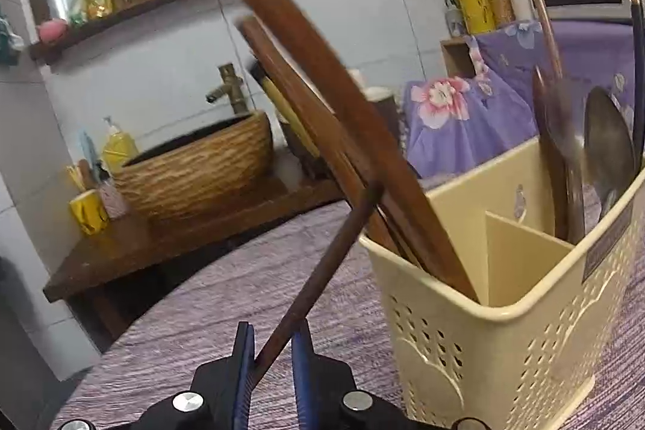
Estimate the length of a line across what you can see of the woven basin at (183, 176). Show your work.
Actual span ≈ 33.6 cm
Edges: (125, 198), (272, 143)
Span in pixels = √((272 - 125)² + (198 - 143)²) = 157 px
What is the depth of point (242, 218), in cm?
69.0
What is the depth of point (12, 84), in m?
0.73
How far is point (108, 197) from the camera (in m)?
0.95
